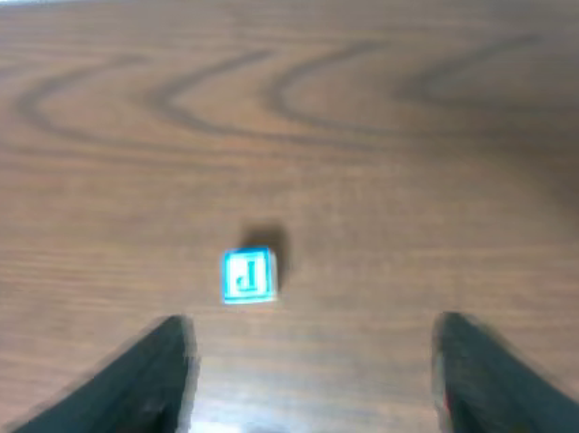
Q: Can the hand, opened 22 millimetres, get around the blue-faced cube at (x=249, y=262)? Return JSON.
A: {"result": false}
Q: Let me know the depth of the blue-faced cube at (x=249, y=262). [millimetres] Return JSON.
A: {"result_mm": 281}
